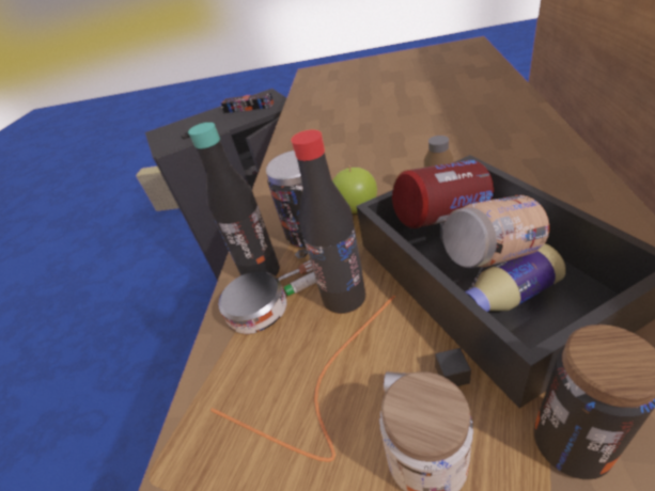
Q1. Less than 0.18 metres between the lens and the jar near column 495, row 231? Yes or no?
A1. no

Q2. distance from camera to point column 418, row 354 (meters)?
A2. 0.437

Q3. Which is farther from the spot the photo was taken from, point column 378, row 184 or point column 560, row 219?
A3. point column 378, row 184

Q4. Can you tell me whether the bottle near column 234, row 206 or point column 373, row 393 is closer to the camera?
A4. point column 373, row 393

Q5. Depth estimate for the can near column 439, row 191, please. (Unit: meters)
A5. 0.465

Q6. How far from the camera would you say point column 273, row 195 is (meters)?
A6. 0.570

